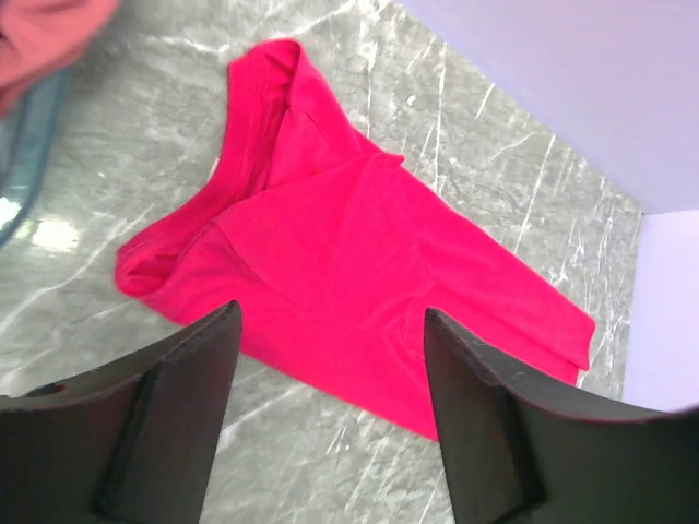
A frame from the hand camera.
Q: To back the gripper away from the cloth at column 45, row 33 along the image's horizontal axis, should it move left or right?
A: right
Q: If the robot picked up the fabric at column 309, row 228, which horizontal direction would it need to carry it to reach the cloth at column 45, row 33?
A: left
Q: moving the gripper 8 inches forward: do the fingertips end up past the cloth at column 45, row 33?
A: yep
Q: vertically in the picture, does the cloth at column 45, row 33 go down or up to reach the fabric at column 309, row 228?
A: down
